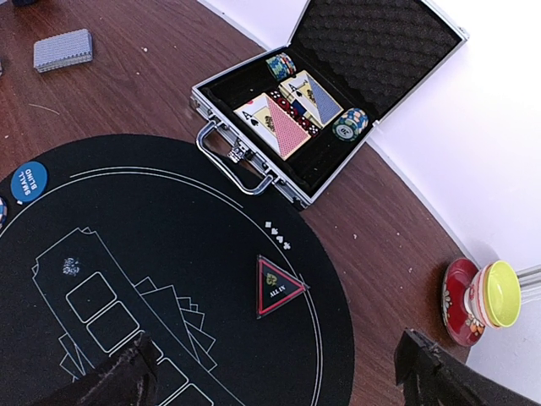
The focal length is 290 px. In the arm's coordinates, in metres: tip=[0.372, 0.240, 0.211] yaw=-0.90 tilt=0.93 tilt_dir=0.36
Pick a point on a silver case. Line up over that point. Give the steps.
Silver case: at (243, 148)
Where the gripper would land: (204, 338)
Offset right in the image ≈ 0.025 m
Offset up in the image ≈ 0.209 m
Image right, in the arm's axes = (cos(yaw), sin(yaw)) = (cos(-0.90), sin(-0.90)) = (0.622, -0.783)
Image up, in the arm's axes = (-sin(yaw), cos(yaw)) = (0.783, 0.622)
Move = offset right × image right + offset up × image up = 0.025 × (0.622, -0.783) + 0.209 × (0.783, 0.622) = (0.179, 0.110) m
Target = tip + move = (0.372, 0.240) + (0.179, 0.110) = (0.551, 0.350) m
Distance to move = √(0.179² + 0.110²) = 0.210 m
Lined up before moving (within 0.02 m)? 0.210 ≥ 0.02, so no
